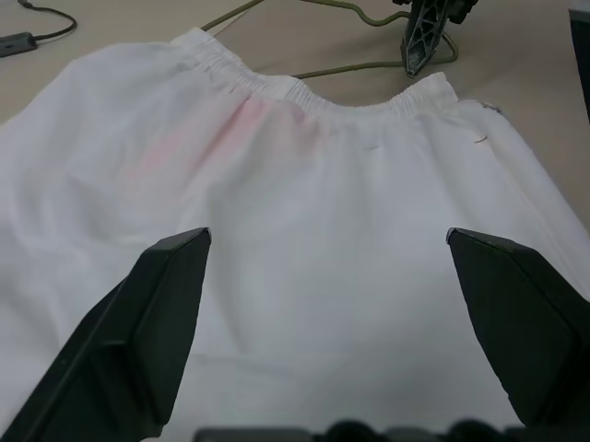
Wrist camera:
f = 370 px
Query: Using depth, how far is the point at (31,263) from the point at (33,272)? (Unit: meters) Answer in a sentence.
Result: I get 0.007 m.
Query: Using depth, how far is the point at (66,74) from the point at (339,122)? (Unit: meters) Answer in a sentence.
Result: I get 0.234 m.
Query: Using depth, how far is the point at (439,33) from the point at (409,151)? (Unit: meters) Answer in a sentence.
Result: I get 0.126 m.
